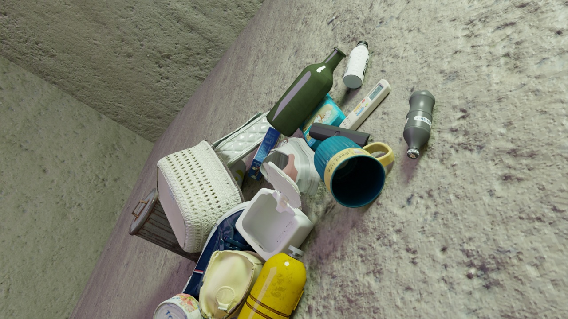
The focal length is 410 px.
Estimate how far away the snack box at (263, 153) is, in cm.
96.3
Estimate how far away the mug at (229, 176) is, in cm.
109.8
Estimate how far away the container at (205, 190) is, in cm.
90.5
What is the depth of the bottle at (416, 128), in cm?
57.7
